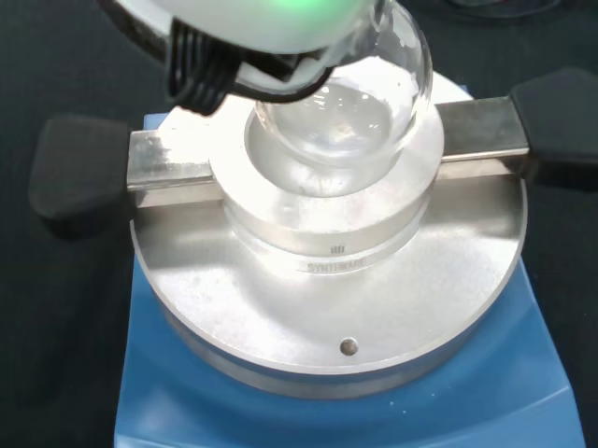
the point at <139, 402> compared to the point at <408, 71>, nearer - the point at <408, 71>
estimated depth of the round metal block @ <328, 232> - 177 millimetres
depth to the point at <257, 244> - 195 millimetres
the point at <234, 348> depth (from camera) - 183 millimetres
the point at <548, 430> z-depth - 195 millimetres
depth of the point at <412, 141> - 187 millimetres
the point at <412, 141> ↔ the point at <257, 244> distance - 62 millimetres
dist the point at <139, 402> to the round metal block @ <328, 232> - 95 millimetres
